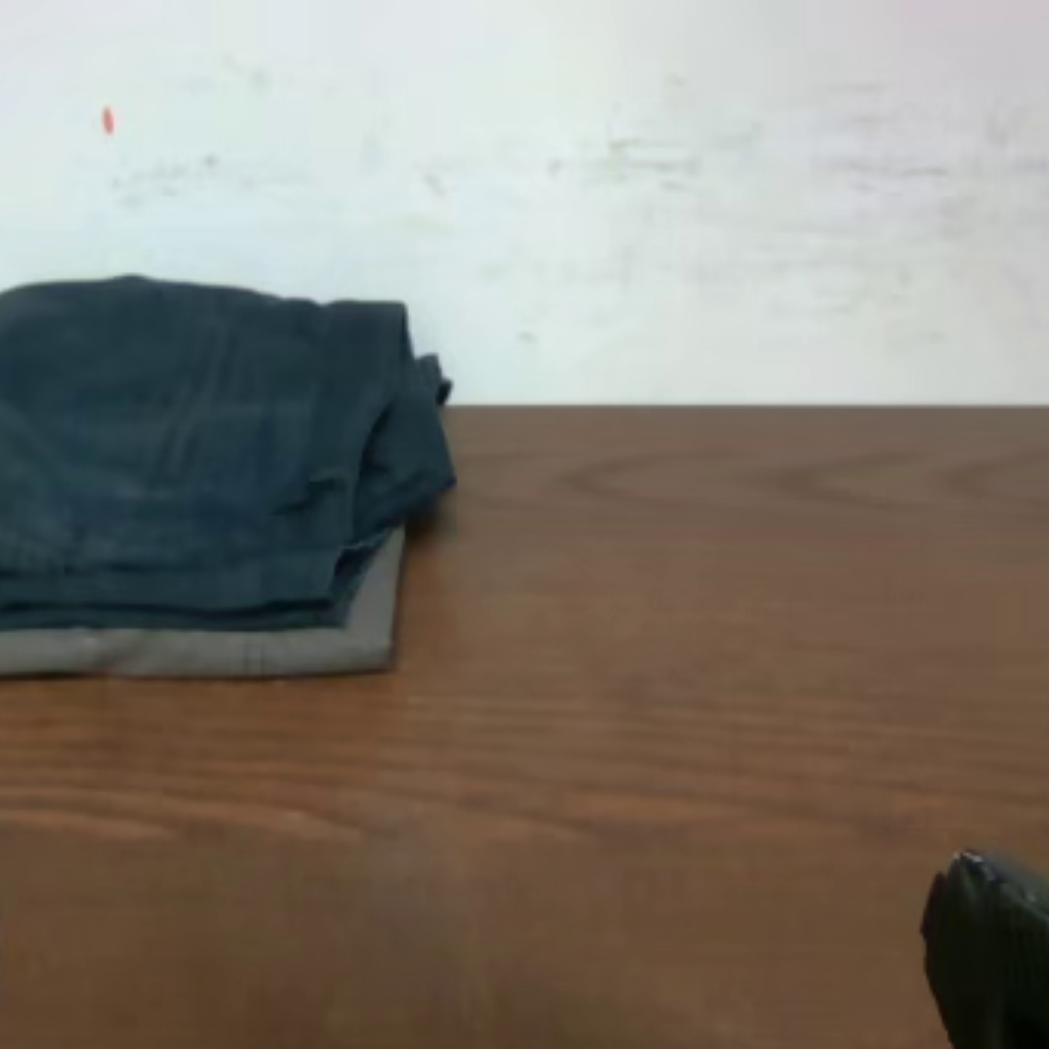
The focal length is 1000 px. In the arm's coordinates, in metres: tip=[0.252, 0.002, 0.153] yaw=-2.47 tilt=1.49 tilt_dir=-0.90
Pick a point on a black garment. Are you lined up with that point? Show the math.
Black garment: pixel (154, 458)
Spot straight below the gripper: below the image
Gap right in the image ≈ -0.140 m
Gap up in the image ≈ 0.343 m
Image right, in the arm's axes = (cos(yaw), sin(yaw)) = (cos(-2.47), sin(-2.47)) = (-0.783, -0.622)
Image up, in the arm's axes = (-sin(yaw), cos(yaw)) = (0.622, -0.783)
Move = gap right × image right + gap up × image up = -0.140 × (-0.783, -0.622) + 0.343 × (0.622, -0.783) = (0.323, -0.181) m
Target = tip + move = (0.252, 0.002) + (0.323, -0.181) = (0.575, -0.179) m
Length of the move = √(0.323² + (-0.181)²) = 0.370 m
Lined up (within 0.02 m)? 0.370 ≥ 0.02, so no
